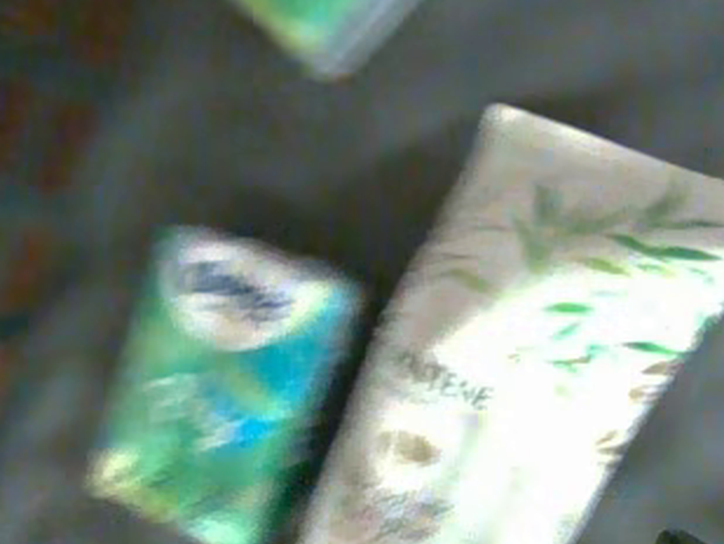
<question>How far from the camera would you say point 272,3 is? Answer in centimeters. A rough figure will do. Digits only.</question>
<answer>19</answer>
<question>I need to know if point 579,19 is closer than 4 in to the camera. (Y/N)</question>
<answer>N</answer>
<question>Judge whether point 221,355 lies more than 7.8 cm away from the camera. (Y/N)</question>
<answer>Y</answer>
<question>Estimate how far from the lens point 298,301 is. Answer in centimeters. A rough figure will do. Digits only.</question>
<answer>19</answer>
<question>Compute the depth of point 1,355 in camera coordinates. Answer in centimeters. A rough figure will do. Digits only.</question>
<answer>21</answer>
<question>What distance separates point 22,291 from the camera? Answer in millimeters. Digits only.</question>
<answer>212</answer>
